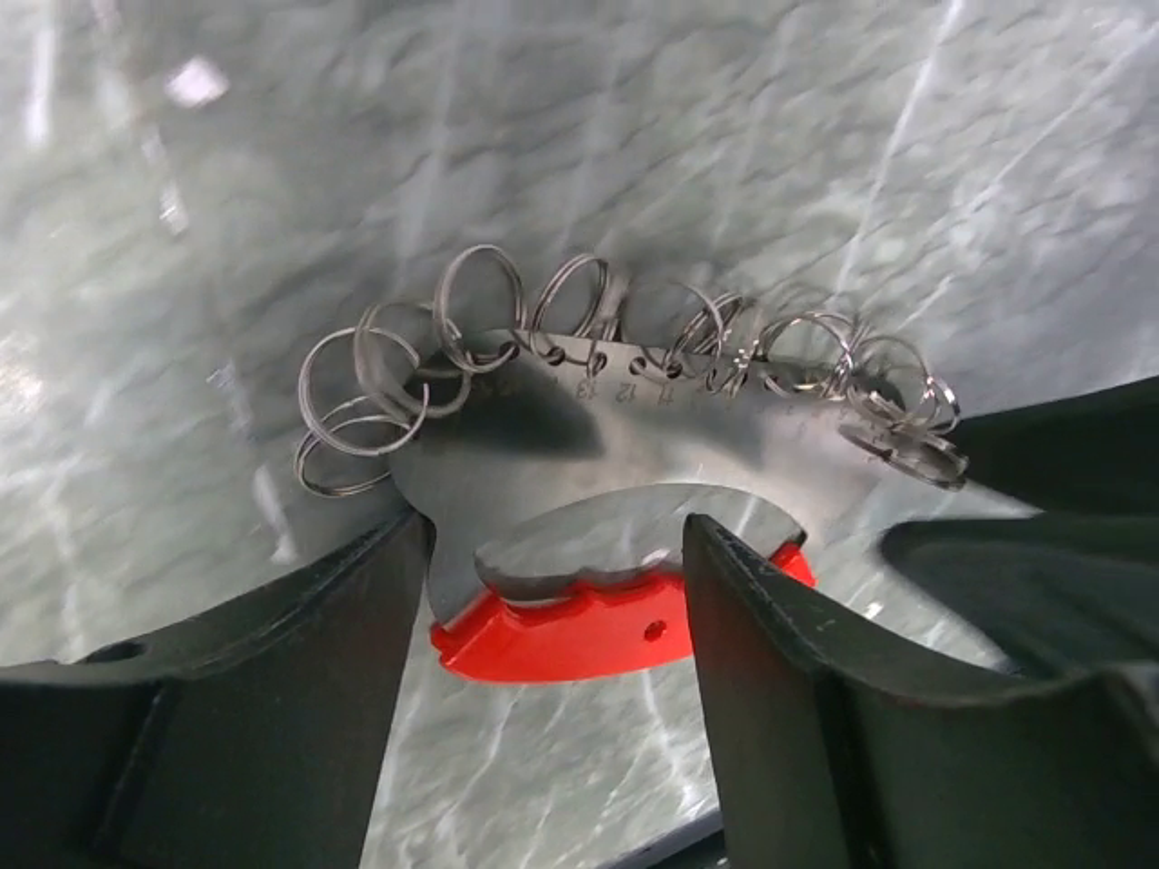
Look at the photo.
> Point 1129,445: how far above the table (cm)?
5
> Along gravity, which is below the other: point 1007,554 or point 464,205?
point 464,205
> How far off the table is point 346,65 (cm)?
0
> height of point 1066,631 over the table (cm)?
7
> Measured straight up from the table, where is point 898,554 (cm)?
3
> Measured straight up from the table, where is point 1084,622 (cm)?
7
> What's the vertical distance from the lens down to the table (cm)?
13
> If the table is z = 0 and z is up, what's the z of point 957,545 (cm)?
5
